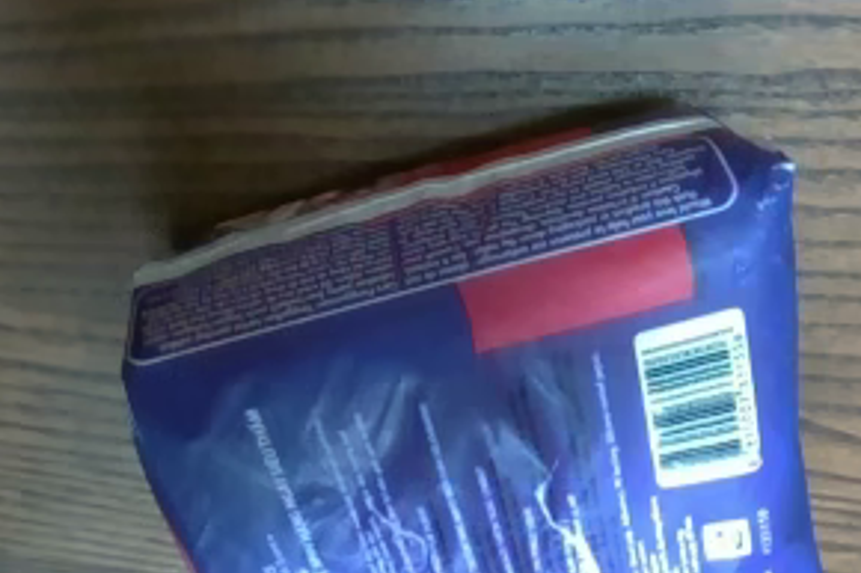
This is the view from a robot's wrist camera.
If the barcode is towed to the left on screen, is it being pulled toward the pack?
yes
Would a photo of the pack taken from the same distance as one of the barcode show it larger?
yes
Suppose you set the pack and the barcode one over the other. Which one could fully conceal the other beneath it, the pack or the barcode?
the pack
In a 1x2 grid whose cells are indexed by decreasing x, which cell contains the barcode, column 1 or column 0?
column 0
